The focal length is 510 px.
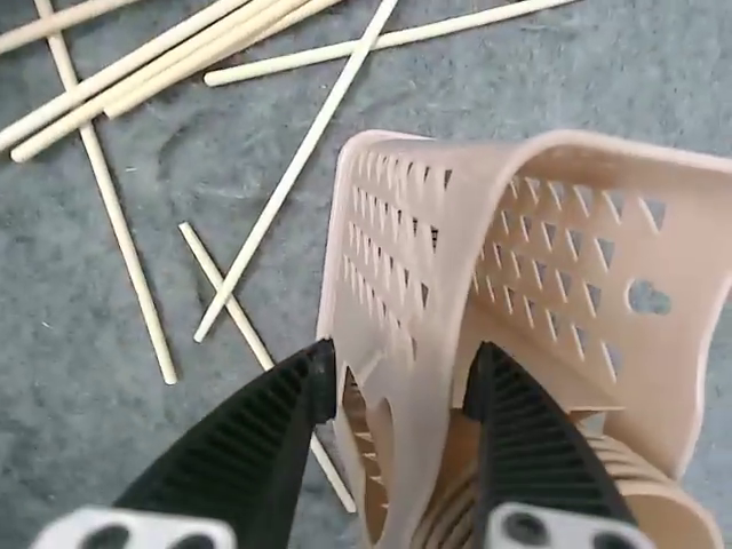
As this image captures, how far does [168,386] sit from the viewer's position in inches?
10.13

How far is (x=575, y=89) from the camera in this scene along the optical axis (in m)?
0.28

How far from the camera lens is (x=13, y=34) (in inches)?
7.77

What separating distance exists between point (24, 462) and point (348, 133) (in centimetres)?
22.2

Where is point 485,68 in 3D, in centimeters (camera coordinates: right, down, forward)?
(5.5, -10.5, 26.2)

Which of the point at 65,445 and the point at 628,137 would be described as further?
the point at 628,137

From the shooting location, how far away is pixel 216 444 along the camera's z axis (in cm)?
9.2

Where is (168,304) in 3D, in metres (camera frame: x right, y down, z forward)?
(-0.100, 0.014, 0.247)

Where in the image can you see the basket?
(536,263)

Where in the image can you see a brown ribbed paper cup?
[623,479]

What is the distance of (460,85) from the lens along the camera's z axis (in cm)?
26.1

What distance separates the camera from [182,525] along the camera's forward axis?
72 millimetres

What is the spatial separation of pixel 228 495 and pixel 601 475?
6.2 centimetres

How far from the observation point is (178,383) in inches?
10.20

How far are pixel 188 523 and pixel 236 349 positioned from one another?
0.20 meters

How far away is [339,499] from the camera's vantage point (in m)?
0.30

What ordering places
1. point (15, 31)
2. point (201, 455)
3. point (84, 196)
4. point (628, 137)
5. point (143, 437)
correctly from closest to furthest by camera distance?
point (201, 455) < point (15, 31) < point (84, 196) < point (143, 437) < point (628, 137)

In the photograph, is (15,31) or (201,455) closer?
(201,455)

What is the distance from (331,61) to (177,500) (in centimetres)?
20.8
